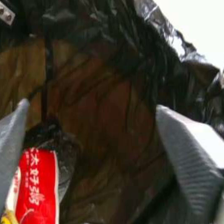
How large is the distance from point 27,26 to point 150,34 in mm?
131

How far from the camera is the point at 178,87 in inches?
8.22

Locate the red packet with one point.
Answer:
(38, 197)

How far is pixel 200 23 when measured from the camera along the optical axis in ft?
4.297

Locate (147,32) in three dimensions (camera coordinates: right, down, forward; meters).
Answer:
(0.033, -0.058, 0.210)

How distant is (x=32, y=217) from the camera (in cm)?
27.0

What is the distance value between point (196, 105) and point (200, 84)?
0.052ft

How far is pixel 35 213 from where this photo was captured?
27.2 cm

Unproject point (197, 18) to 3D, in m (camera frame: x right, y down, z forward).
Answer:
(0.494, -0.412, 1.315)

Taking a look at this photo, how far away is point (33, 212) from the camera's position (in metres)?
0.272

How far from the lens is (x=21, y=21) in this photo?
0.210 m

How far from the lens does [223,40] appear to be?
1.263 metres

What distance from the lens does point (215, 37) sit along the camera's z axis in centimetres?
127.9
